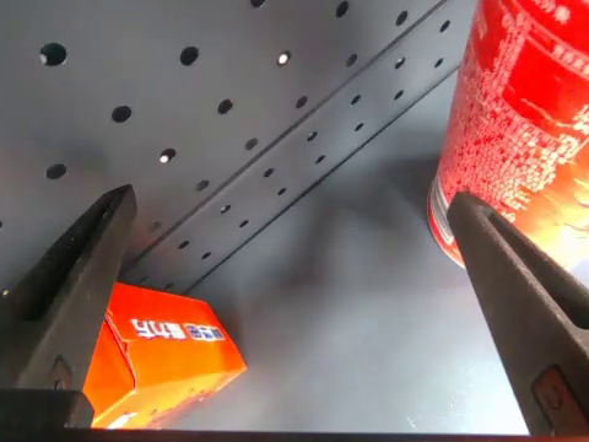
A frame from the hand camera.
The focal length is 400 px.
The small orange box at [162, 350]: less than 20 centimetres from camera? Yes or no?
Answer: yes
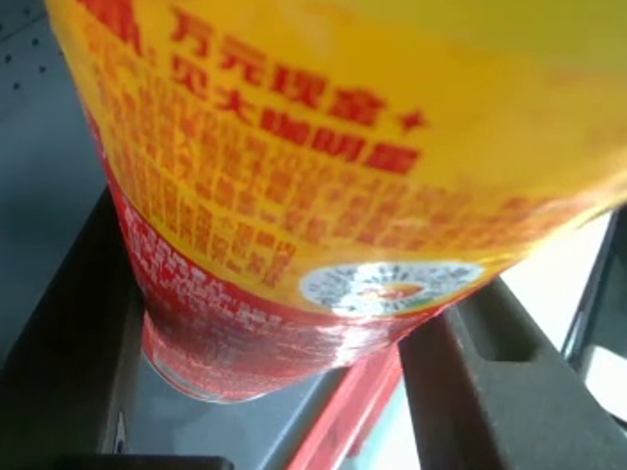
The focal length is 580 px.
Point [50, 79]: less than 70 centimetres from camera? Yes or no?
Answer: yes
